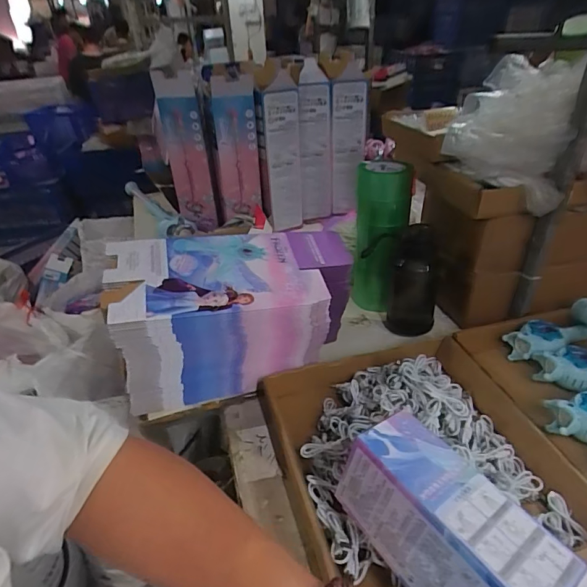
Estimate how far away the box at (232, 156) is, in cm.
120.4
